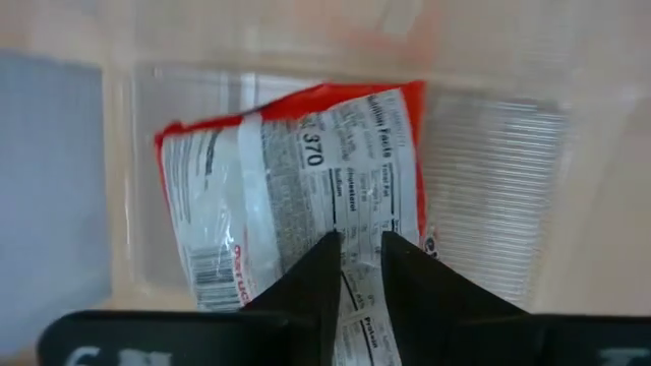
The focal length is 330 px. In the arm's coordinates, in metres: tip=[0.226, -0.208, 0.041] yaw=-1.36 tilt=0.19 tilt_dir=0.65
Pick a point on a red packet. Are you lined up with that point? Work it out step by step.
Red packet: pixel (295, 193)
Where the gripper would land: (358, 239)
Gap right in the picture ≈ -0.022 m
Gap up in the picture ≈ 0.016 m
Picture right, in the arm's axes = (cos(yaw), sin(yaw)) = (cos(-1.36), sin(-1.36)) = (0.209, -0.978)
Picture up, in the arm's axes = (-sin(yaw), cos(yaw)) = (0.978, 0.209)
Move = gap right × picture right + gap up × picture up = -0.022 × (0.209, -0.978) + 0.016 × (0.978, 0.209) = (0.011, 0.025) m
Target = tip + move = (0.226, -0.208) + (0.011, 0.025) = (0.237, -0.183) m
Length of the move = √(0.011² + 0.025²) = 0.027 m
Lined up (within 0.02 m)? 0.027 ≥ 0.02, so no
